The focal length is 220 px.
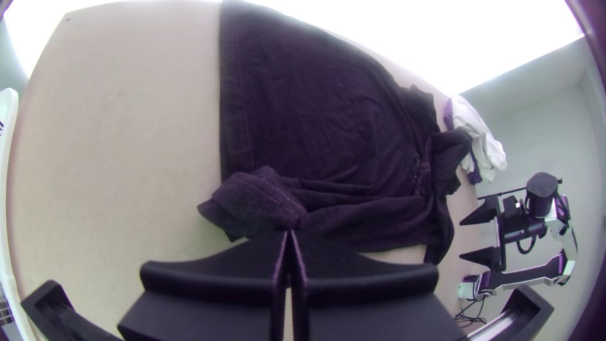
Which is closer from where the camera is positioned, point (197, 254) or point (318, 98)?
point (197, 254)

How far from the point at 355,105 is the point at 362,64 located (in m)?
0.12

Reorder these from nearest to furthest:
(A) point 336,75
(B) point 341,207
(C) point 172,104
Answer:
(C) point 172,104 → (B) point 341,207 → (A) point 336,75

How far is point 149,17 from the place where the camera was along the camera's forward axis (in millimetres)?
201

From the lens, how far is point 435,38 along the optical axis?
0.52 meters

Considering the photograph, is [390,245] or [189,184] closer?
[189,184]

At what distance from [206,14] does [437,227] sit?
1.839 ft

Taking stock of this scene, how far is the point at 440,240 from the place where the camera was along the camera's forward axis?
0.36 meters

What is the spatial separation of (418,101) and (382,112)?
14.2cm

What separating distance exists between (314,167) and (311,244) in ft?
0.63

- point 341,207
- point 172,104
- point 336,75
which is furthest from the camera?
point 336,75

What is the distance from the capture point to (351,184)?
282 mm

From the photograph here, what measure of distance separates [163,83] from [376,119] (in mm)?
328

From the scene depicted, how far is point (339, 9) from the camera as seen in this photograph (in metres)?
0.42

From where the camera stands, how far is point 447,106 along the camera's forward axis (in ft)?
1.88

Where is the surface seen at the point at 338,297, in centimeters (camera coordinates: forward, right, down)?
(3.8, 1.0, 2.5)

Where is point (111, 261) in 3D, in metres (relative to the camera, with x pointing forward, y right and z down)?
(0.144, -0.168, 0.083)

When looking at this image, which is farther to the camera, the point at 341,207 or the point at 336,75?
the point at 336,75

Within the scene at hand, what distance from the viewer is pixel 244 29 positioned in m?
0.27

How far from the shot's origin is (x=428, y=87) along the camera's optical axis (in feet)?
1.81

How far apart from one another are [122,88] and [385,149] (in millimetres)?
389

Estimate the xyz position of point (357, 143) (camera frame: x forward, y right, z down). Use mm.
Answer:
(308, 103, -47)

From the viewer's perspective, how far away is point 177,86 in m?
0.21
